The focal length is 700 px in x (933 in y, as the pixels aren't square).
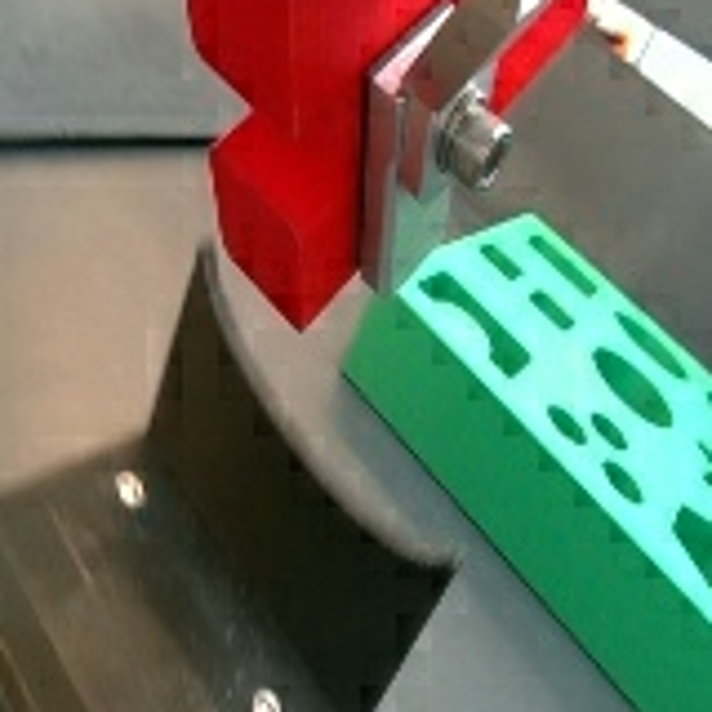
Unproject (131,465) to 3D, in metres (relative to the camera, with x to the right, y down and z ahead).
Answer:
(-0.085, 0.031, 0.258)

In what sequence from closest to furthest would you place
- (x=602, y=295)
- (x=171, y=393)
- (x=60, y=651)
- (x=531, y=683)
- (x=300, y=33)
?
(x=300, y=33), (x=60, y=651), (x=171, y=393), (x=531, y=683), (x=602, y=295)

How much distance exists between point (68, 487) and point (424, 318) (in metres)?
0.180

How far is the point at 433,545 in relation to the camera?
0.327 metres

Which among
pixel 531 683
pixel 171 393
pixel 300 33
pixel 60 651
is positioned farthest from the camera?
pixel 531 683

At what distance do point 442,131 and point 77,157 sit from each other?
33.0 cm

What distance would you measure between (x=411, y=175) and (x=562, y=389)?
274mm

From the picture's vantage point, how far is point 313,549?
231 millimetres

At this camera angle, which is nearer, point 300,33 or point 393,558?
point 300,33

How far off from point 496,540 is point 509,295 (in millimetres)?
119

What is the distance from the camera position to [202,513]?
0.260m

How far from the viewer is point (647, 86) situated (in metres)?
0.572

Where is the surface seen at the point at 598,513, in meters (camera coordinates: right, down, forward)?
(0.107, 0.052, 0.317)

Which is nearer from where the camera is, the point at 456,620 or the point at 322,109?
the point at 322,109

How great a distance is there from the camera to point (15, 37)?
360 mm

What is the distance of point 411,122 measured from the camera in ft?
0.368

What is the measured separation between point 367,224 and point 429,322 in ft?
0.727

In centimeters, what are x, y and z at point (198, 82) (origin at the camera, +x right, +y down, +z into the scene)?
(-10.8, -14.0, 46.4)

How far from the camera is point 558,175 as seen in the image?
59.9cm

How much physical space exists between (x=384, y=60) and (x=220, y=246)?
0.977ft

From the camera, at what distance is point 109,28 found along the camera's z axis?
16.08 inches

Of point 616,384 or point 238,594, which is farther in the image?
point 616,384

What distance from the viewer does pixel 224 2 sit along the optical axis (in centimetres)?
10.3
